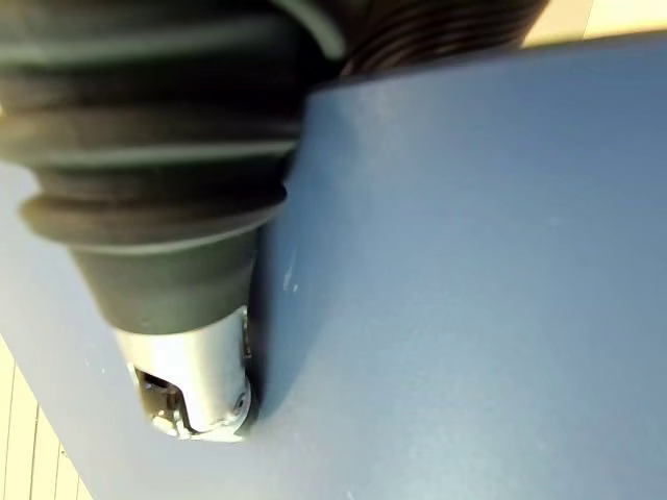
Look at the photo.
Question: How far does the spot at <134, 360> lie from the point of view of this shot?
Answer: The spot at <134, 360> sits about 83 mm away.

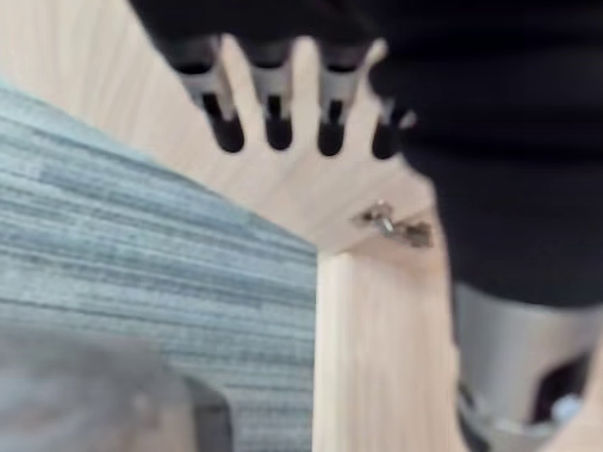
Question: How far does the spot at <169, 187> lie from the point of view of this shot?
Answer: The spot at <169, 187> sits about 457 mm away.

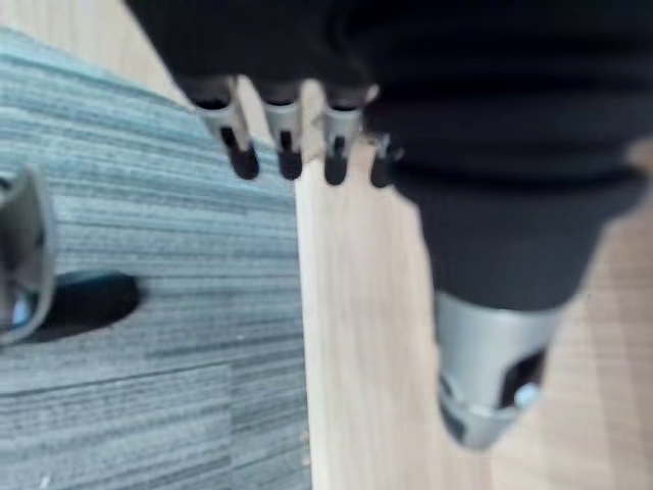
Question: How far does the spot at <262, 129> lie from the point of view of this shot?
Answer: The spot at <262, 129> sits about 405 mm away.

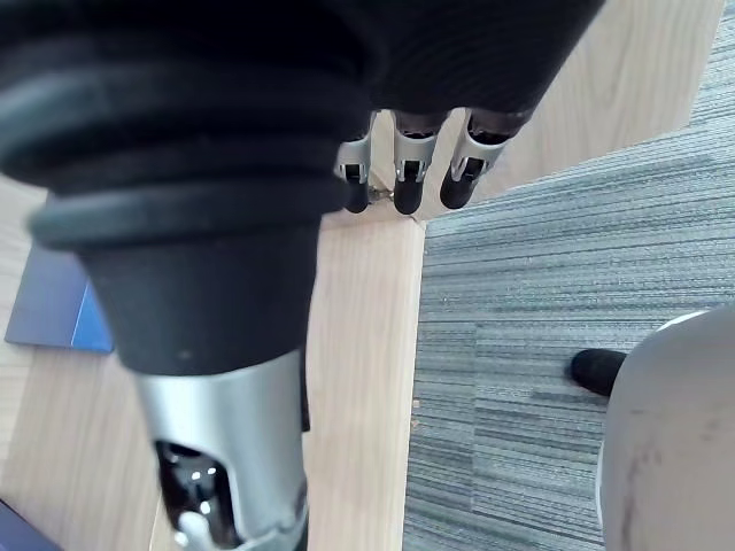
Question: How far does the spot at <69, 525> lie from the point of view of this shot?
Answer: The spot at <69, 525> sits about 333 mm away.

